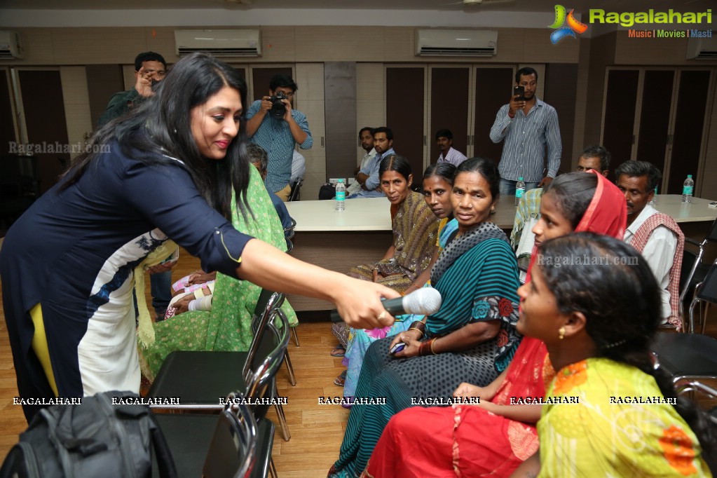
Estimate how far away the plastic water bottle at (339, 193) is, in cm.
342.6
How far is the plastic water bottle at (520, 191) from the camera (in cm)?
373.0
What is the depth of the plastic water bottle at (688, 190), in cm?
366.8
